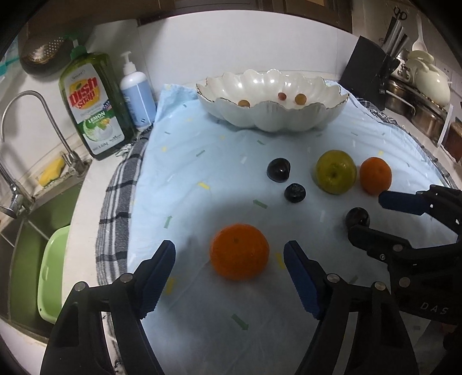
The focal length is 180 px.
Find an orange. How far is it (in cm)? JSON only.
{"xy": [239, 251], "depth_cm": 11.6}
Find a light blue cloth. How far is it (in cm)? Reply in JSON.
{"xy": [201, 161], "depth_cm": 22.7}
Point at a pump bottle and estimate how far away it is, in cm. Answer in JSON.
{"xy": [137, 89], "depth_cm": 26.4}
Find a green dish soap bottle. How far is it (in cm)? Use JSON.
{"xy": [92, 107], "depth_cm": 21.5}
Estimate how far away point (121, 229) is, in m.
0.172
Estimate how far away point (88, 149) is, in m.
0.266
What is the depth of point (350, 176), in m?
0.151
